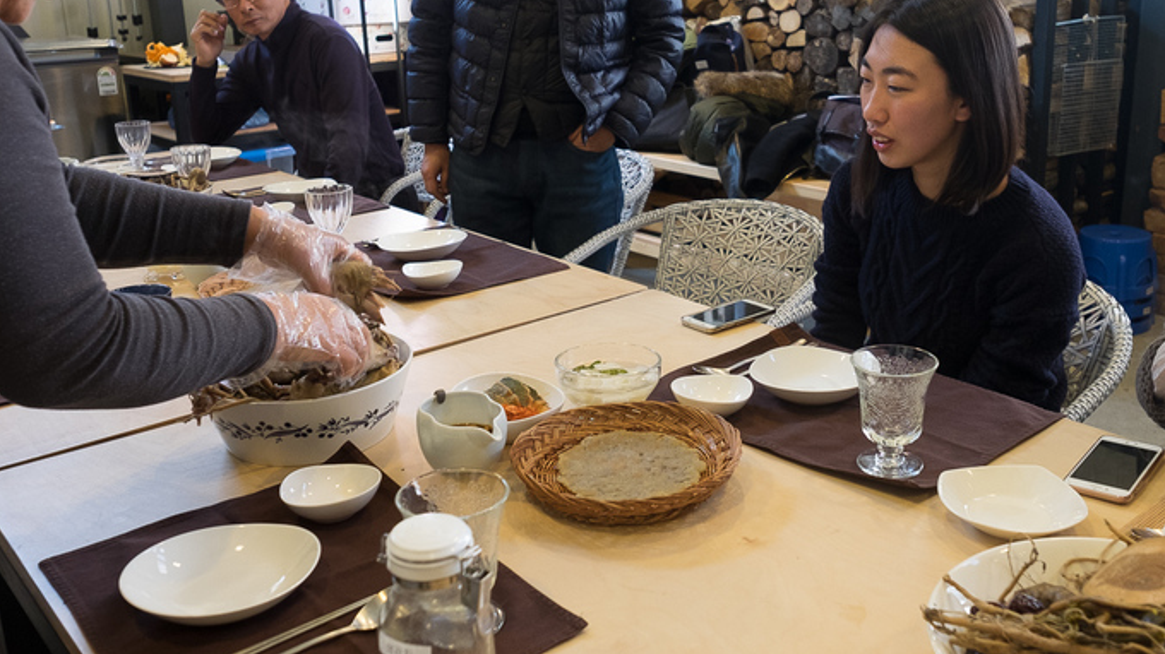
Query: Find the depth of the stainless steel chopsticks located at 247,653. (in metres) Return JSON.
Result: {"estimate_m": 1.01}
Query: closer one? the woven basket located at 624,420 / the metal spoon located at 353,627
Return JSON.
Result: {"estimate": "metal spoon"}
Query: Which is closer to where the photo was taken from, the spot at 979,252 or the spot at 884,495? Return JSON.
Result: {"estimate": "spot at 884,495"}
Query: Say how far the woven basket located at 624,420 is from the stainless steel chopsticks located at 247,653. (in metres) Return JSON.
Result: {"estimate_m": 0.48}
Query: Which is nearest the camera out of the spot at 646,528 and the spot at 1028,314? Return JSON.
Result: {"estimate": "spot at 646,528"}
Query: Estimate how far the metal spoon located at 353,627 lies from the spot at 1028,314 in the physical scene. (in metres) Return JSON.
Result: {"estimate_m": 1.01}
Query: The spot at 979,252 to the spot at 646,528, how far? (in metres) Return JSON.
Result: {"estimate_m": 0.76}
